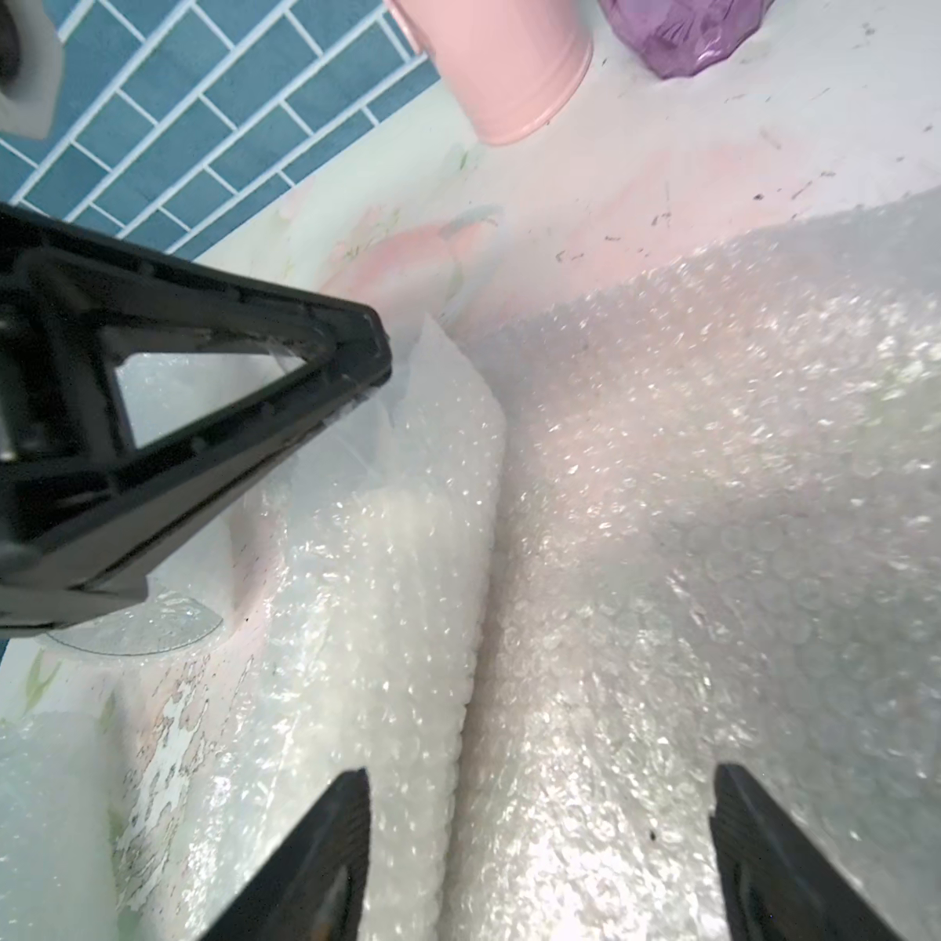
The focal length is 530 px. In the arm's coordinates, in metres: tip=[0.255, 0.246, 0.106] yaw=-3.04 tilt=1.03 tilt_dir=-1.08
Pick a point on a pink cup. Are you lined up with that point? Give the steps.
Pink cup: at (512, 50)
Spot straight below the gripper: (688, 779)
Offset right in the picture ≈ -0.044 m
Offset up in the picture ≈ 0.352 m
Picture right, in the arm's axes = (cos(yaw), sin(yaw)) = (cos(-3.04), sin(-3.04)) = (-0.995, -0.101)
Picture up, in the arm's axes = (-sin(yaw), cos(yaw)) = (0.101, -0.995)
Move = offset right × picture right + offset up × picture up = -0.044 × (-0.995, -0.101) + 0.352 × (0.101, -0.995) = (0.079, -0.346) m
Target = tip + move = (0.255, 0.246) + (0.079, -0.346) = (0.334, -0.100) m
Distance to move = √(0.079² + (-0.346)²) = 0.355 m
Lined up (within 0.02 m)? 0.355 ≥ 0.02, so no
